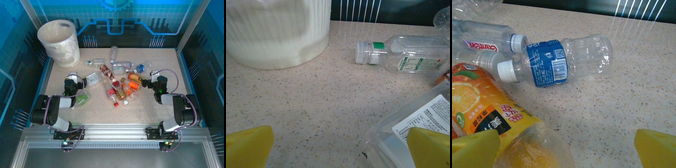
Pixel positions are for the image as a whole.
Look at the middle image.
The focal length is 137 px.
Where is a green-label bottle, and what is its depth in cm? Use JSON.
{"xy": [404, 54], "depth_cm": 23.1}
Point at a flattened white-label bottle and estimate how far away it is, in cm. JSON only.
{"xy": [427, 116], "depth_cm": 13.9}
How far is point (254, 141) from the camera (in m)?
0.077
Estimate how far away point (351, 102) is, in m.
0.210
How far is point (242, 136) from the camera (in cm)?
7.4
